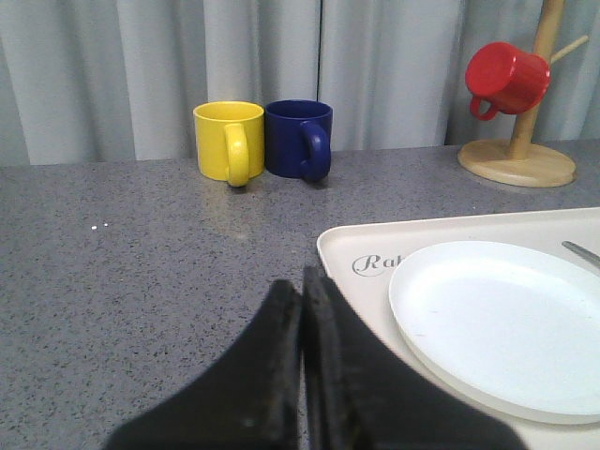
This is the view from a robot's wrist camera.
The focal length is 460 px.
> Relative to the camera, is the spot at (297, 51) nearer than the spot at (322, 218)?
no
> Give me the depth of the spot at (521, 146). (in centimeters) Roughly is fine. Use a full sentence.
Seen from the camera, the spot at (521, 146) lies at a depth of 62 cm.
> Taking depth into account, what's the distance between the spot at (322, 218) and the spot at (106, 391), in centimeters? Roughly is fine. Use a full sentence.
The spot at (322, 218) and the spot at (106, 391) sit about 27 cm from each other.
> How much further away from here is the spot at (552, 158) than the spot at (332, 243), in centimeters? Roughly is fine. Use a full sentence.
The distance from the camera to the spot at (552, 158) exceeds that to the spot at (332, 243) by 18 cm.
